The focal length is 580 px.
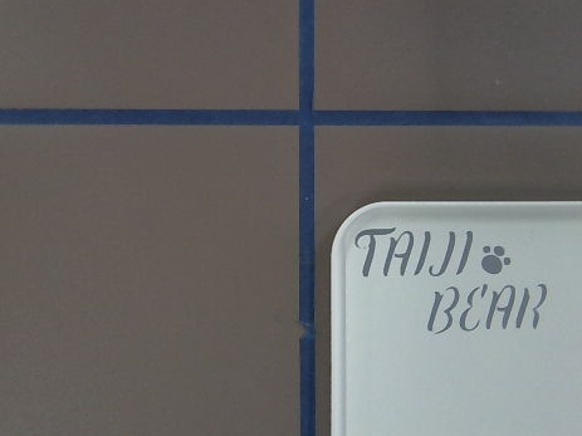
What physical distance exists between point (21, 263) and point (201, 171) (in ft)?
0.406

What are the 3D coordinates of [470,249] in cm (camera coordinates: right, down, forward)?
(11.8, 2.1, 38.8)

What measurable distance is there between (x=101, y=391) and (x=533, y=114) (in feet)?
1.094

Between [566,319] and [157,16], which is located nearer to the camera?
[157,16]

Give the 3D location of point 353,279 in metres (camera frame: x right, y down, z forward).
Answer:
(0.041, 0.040, 0.380)

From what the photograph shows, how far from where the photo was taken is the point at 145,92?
365 millimetres

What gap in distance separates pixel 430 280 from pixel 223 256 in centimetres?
13.6

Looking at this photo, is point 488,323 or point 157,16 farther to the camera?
point 488,323

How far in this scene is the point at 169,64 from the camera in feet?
1.203

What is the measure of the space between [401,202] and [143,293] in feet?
0.567

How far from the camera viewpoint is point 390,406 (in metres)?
0.384

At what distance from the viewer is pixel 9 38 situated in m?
0.356

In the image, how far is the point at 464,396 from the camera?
0.389 m

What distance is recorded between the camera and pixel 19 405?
36.2 centimetres

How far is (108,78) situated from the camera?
36.3cm

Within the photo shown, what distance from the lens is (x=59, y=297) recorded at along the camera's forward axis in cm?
36.3

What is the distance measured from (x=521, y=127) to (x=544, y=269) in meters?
0.096

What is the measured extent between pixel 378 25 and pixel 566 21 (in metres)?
0.130

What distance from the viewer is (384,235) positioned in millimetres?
382

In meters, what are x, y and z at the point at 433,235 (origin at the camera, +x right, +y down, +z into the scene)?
(0.093, 0.011, 0.385)

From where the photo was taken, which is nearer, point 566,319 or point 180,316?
point 180,316
